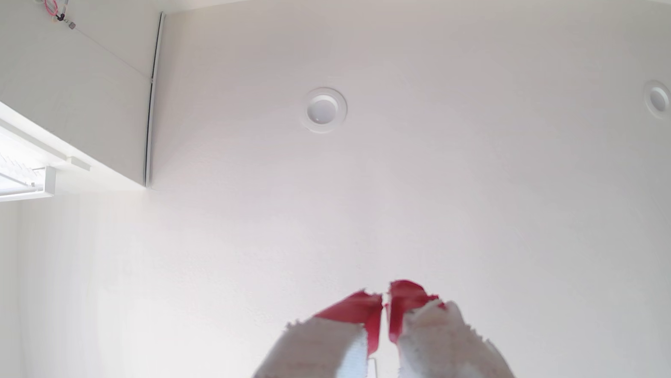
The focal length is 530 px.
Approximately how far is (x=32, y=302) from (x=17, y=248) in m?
0.119

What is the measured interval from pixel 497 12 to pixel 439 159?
0.861 feet

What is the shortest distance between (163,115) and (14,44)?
1.207 ft

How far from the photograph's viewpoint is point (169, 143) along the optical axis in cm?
79.9

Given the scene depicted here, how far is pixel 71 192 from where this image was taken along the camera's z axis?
81.1cm

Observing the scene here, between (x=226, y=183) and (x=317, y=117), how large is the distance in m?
0.166

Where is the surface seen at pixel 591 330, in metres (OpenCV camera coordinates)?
(0.362, 0.200, 0.641)

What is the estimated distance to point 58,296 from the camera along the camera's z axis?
0.792 metres

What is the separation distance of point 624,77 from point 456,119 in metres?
0.296

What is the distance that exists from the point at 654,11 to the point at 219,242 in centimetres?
82.9

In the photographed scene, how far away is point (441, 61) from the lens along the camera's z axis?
750 mm

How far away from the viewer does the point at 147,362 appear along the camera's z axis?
0.737 meters

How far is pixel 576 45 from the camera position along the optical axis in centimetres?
72.0

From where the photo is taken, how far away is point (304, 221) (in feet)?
2.418

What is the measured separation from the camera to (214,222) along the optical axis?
2.492 feet

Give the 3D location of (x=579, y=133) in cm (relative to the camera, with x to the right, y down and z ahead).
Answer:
(35.6, -8.2, 69.6)

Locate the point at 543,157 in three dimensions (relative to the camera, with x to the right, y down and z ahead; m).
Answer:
(0.295, -0.045, 0.698)

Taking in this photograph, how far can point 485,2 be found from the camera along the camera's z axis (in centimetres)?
75.7
